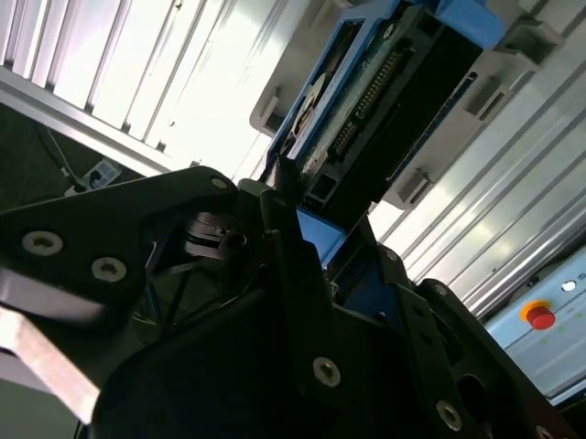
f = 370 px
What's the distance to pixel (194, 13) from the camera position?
It's about 33.1 cm away.
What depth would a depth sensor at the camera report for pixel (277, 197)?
Maybe 11.7 cm.
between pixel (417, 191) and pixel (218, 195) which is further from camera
Pixel (417, 191), I'd say.
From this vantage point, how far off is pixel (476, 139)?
Looks like 38.9 cm.
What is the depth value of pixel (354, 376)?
About 6.7 cm.
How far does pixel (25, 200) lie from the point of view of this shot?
Somewhere near 133.3 cm.
